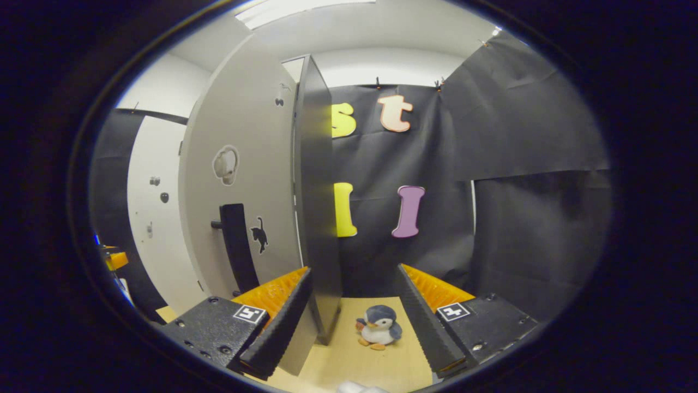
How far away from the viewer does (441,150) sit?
2.533 ft

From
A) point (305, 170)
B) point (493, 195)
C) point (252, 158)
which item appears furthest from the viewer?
point (493, 195)

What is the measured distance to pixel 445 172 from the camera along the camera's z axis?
771 millimetres

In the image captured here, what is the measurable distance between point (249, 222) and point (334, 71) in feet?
3.909

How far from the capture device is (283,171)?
1.016 ft

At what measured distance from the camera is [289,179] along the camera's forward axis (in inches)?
13.03

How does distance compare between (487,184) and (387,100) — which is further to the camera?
(387,100)

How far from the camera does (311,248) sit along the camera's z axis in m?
0.374

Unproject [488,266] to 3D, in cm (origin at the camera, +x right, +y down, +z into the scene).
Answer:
(61.0, 32.7, 53.1)

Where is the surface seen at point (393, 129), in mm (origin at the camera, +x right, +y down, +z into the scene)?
(224, -407, 801)

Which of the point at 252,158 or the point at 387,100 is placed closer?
the point at 252,158

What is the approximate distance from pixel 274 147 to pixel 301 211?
0.151 metres

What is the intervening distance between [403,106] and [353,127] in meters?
0.315

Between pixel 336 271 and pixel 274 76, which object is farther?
pixel 336 271

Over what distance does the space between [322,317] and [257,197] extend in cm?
38.9

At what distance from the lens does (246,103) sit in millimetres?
189

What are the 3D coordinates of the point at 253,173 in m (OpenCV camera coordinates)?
(-0.140, -0.044, 0.224)

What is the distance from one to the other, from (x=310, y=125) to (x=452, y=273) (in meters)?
1.010

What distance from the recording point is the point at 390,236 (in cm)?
81.6

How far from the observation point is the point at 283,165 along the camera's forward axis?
1.020ft

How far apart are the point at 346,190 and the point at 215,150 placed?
70.0cm

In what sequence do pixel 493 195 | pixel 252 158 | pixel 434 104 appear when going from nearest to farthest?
1. pixel 252 158
2. pixel 493 195
3. pixel 434 104

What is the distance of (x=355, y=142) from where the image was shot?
0.834 metres
